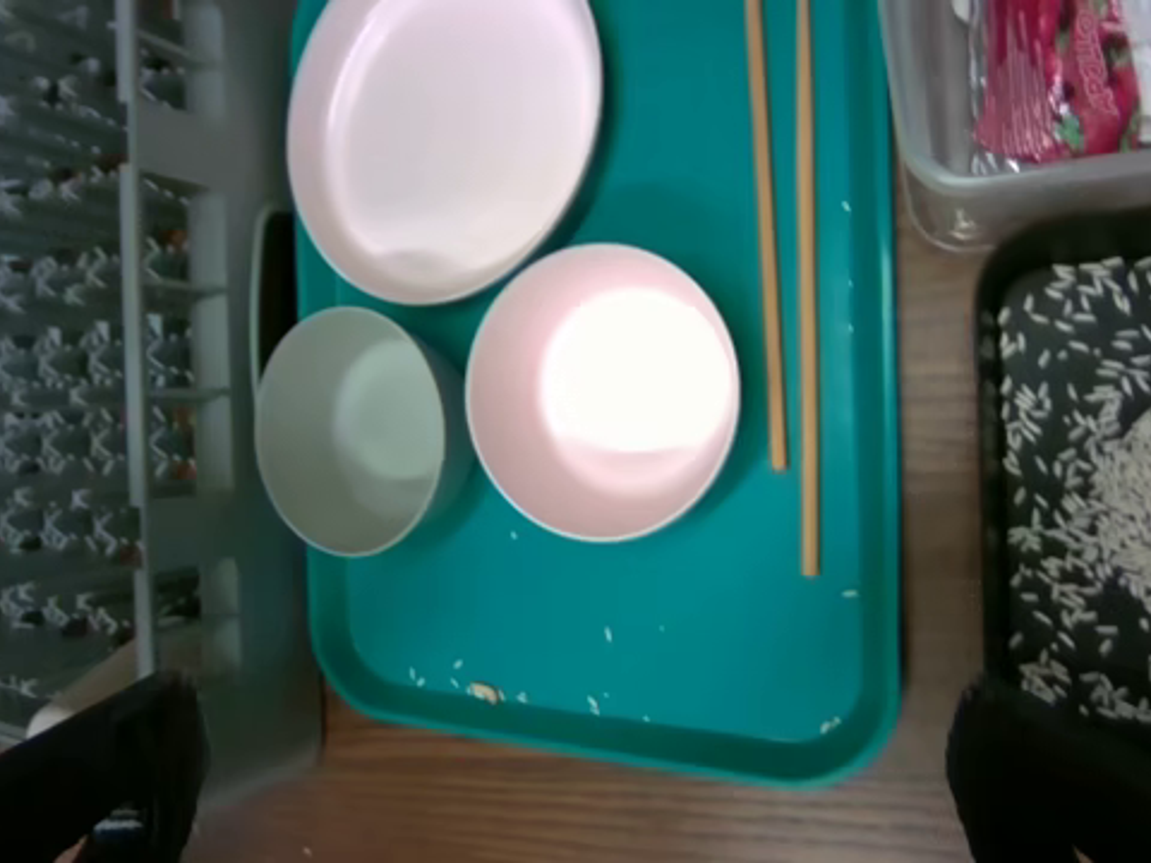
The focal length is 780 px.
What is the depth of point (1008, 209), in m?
0.238
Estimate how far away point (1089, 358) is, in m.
0.279
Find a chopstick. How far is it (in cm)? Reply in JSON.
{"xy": [763, 152], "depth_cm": 32.5}
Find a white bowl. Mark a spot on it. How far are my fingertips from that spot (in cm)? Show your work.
Where the fingertips would meet: pixel (572, 714), depth ~ 9.5 cm
White bowl: pixel (605, 372), depth ~ 35.6 cm
Ahead = object depth - fingertip depth = 35.6 - 9.5 = 26.1 cm
Right of the fingertips ~ 1.5 cm
Down from the fingertips ~ -6.0 cm
Straight-line distance = sqrt(ahead**2 + right**2 + down**2) = sqrt(26.1**2 + 1.5**2 + (-6.0)**2) = 26.8 cm
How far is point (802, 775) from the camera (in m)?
0.316
